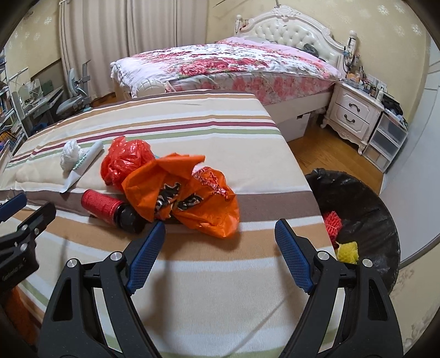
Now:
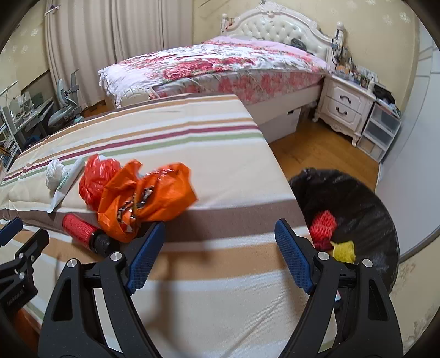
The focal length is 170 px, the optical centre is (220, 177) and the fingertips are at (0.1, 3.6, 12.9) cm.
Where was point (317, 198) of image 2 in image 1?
[325, 198]
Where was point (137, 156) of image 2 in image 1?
[159, 143]
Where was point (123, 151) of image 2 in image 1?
[144, 137]
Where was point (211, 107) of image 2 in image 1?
[231, 103]
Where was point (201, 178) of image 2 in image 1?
[226, 165]
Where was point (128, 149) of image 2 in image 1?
[149, 135]
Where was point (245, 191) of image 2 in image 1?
[266, 180]
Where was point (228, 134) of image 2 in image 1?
[248, 129]
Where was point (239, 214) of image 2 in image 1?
[261, 200]
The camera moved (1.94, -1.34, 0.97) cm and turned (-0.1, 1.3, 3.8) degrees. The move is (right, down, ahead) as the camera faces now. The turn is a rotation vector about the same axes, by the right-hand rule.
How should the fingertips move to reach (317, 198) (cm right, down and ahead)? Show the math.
Same point in image 1: (325, 198)
Lens distortion: too large to triangulate
Depth ≈ 30.0 cm
Right of the camera ≈ 19.4 cm
Down from the camera ≈ 4.2 cm
From the fingertips = (right, down, depth) - fingertips = (19.4, 4.2, 30.0) - (0.1, 3.6, 12.9) = (19.3, 0.6, 17.1) cm
Would the fingertips close on that exact spot? no
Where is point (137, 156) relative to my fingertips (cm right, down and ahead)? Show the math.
Same point in image 1: (159, 143)
Lens distortion: too large to triangulate
Depth ≈ 19.7 cm
Right of the camera ≈ -10.6 cm
Down from the camera ≈ -2.6 cm
From the fingertips = (right, down, depth) - fingertips = (-10.6, -2.6, 19.7) - (0.1, 3.6, 12.9) = (-10.7, -6.2, 6.8) cm
Would the fingertips close on that exact spot? no
